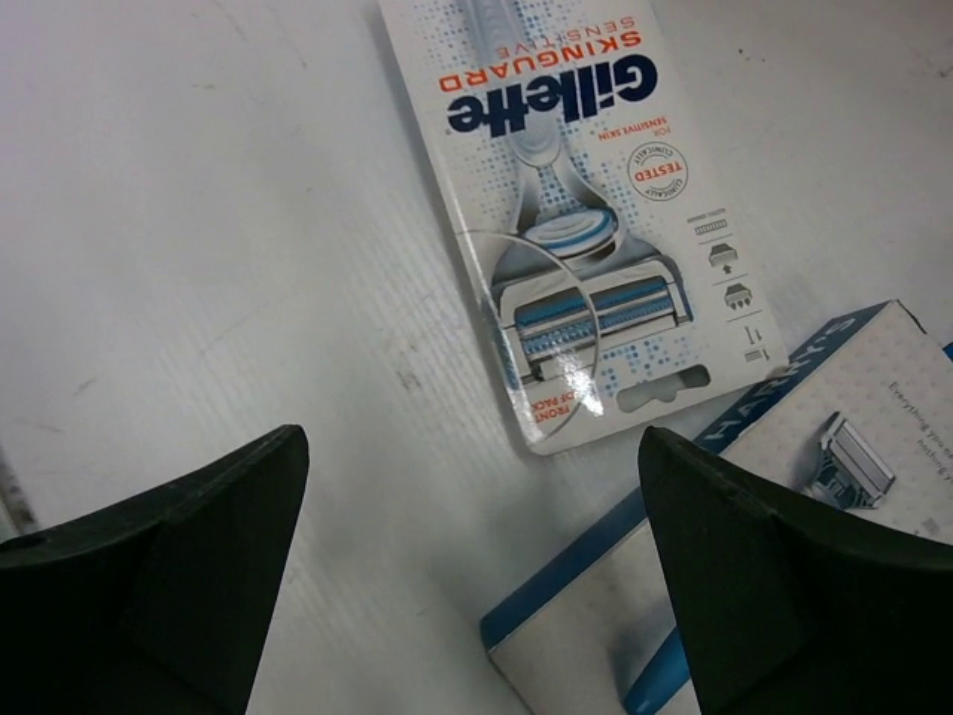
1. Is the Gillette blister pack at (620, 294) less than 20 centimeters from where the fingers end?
yep
